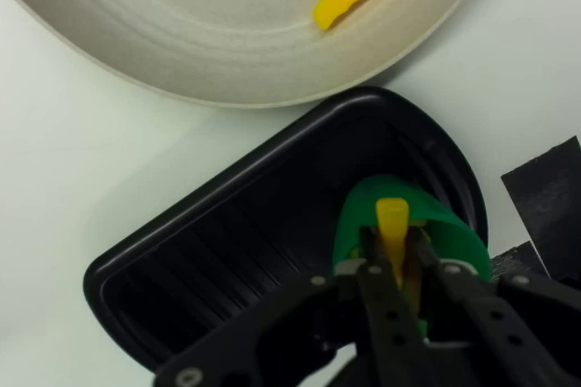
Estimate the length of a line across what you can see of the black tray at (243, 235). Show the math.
True span ≈ 24.6 cm
Edges: (85, 293), (458, 150)
Span in pixels = √((458 - 85)² + (293 - 150)²) = 399 px
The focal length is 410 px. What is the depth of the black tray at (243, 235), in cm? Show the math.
Depth = focal length × true span / span in pixels = 410 × 24.6 / 399 = 25.3 cm
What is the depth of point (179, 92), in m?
0.195
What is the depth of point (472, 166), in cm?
26.1
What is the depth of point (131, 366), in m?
0.329
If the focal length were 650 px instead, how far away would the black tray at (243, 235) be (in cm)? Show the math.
Depth = focal length × true span / span in pixels = 650 × 24.6 / 399 = 40.1 cm
